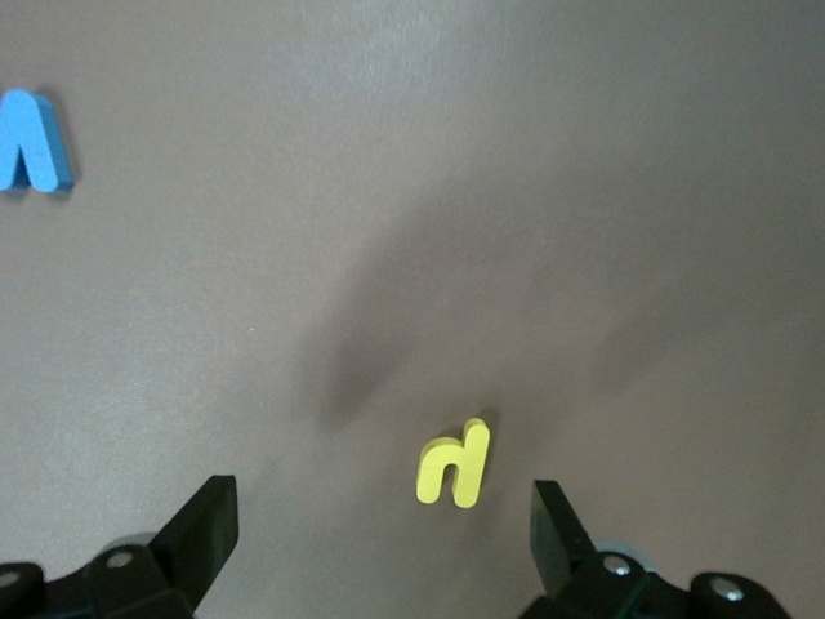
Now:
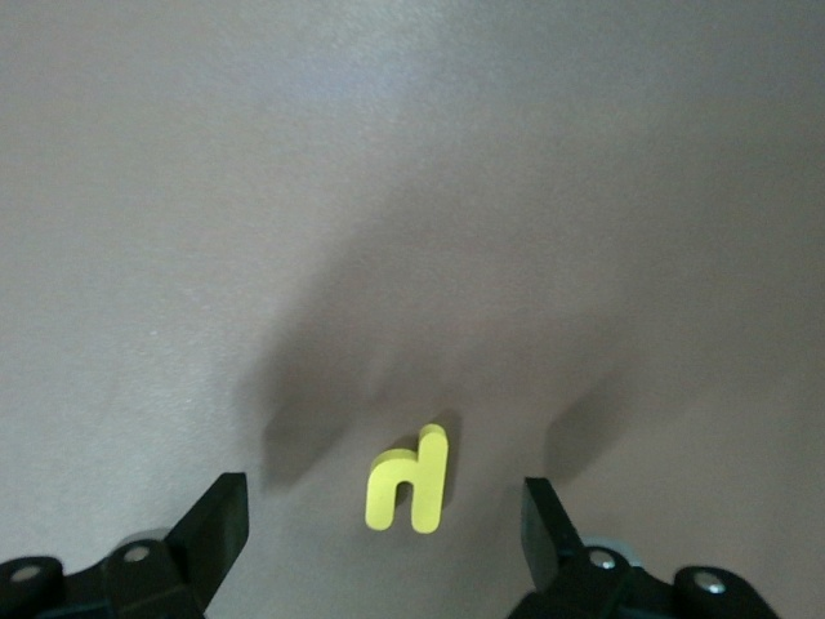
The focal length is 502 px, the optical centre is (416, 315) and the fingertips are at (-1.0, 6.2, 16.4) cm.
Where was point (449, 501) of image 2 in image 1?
[487, 481]
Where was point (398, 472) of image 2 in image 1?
[447, 456]
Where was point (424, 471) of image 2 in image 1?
[468, 456]
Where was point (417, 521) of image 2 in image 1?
[459, 498]
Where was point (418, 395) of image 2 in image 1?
[466, 393]
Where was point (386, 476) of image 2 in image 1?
[436, 459]
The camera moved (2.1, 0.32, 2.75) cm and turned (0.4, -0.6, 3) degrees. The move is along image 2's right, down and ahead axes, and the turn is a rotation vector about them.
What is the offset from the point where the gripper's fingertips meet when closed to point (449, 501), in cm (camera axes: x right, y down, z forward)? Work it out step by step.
In image 1: (487, 481)
Lens distortion: small
With the camera's turn undone = (487, 481) rotated by (-0.4, 0.6, -3) degrees = (501, 481)
Parallax in x = 501 - 449 = 52 px
Pixels from centre = 501 - 416 = 85 px
Depth = (focal length * move right - pixels from centre * move ahead) / parallax = (502 * 2.1 - 85 * 2.75) / 52 = (1054.2 - 233.75) / 52 = 820.45 / 52 = 15.8 cm
Right of the camera = (x - centre x) * depth / focal length = (449 - 416) * 15.8 / 502 = 1.0 cm
Down from the camera = (y - centre y) * depth / focal length = (501 - 315) * 15.8 / 502 = 5.9 cm
Offset = (right, down, depth) - fingertips = (1.0, 5.9, 15.8) - (-1.0, 6.2, 16.4) = (2.0, -0.3, -0.6) cm
Between the fingers? maybe
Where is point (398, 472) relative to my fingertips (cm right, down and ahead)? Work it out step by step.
In image 1: (447, 456)
Lens distortion: small
With the camera's turn undone = (447, 456) rotated by (-0.4, 0.6, -3) degrees = (460, 458)
Parallax in x = 460 - 398 = 62 px
Pixels from centre = 460 - 416 = 44 px
Depth = (focal length * move right - pixels from centre * move ahead) / parallax = (502 * 2.1 - 44 * 2.75) / 62 = (1054.2 - 121) / 62 = 933.2 / 62 = 15.1 cm
Right of the camera = (x - centre x) * depth / focal length = (398 - 416) * 15.1 / 502 = -0.5 cm
Down from the camera = (y - centre y) * depth / focal length = (472 - 315) * 15.1 / 502 = 4.7 cm
Offset = (right, down, depth) - fingertips = (-0.5, 4.7, 15.1) - (-1.0, 6.2, 16.4) = (0.5, -1.5, -1.3) cm
Between the fingers? maybe
